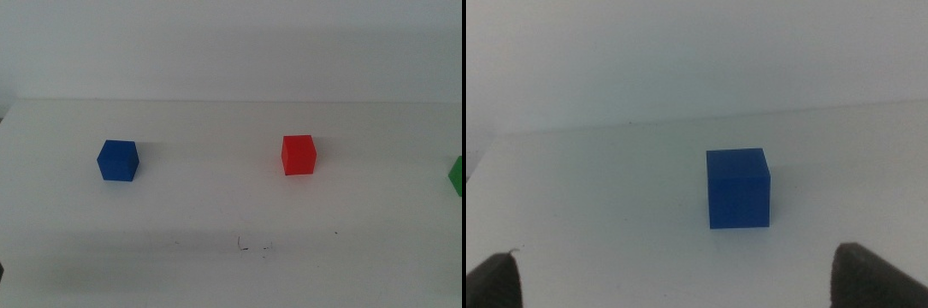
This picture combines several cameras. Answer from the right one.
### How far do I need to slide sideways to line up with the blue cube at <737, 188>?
Right by 5.8 centimeters.

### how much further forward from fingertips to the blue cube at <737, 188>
~26.6 centimeters.

